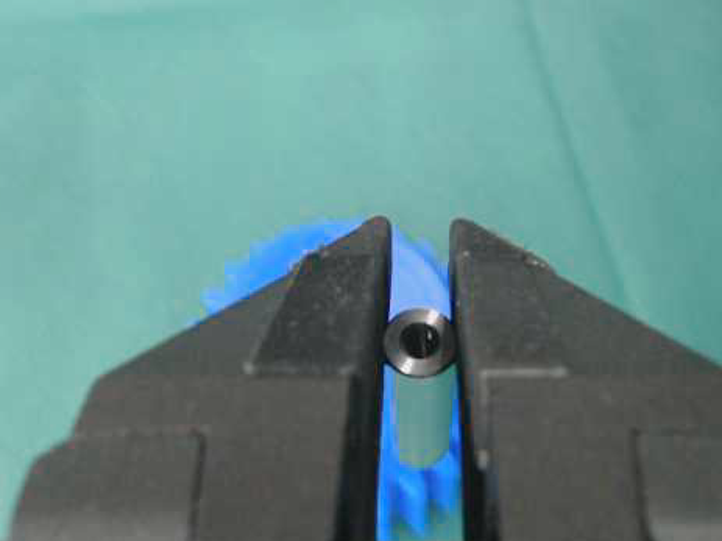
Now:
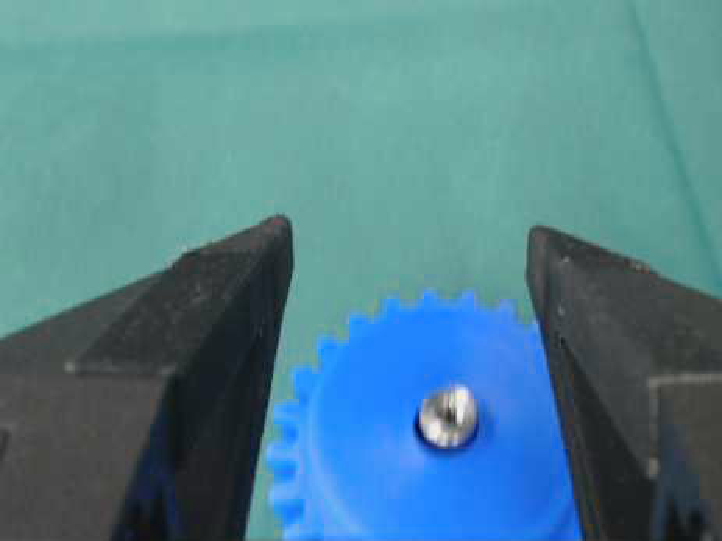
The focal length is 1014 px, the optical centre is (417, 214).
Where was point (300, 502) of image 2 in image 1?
hidden
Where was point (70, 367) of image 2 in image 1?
on the gripper
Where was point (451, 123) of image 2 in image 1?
[357, 87]
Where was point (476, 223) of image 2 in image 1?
[381, 174]
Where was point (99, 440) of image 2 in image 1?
on the gripper
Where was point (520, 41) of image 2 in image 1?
[418, 13]
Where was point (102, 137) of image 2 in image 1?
[36, 109]
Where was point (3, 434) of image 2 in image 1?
on the gripper
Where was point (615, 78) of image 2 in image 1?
[503, 43]
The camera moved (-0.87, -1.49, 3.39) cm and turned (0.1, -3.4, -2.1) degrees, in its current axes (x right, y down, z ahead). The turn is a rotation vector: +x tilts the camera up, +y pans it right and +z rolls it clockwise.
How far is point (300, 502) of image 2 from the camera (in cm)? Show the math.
Match in image 1: hidden, so can't triangulate
Depth by eye ~ 21.8 cm
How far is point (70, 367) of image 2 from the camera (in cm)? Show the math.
Match in image 1: it moves with the camera, so can't triangulate
Depth by eye ~ 9.5 cm
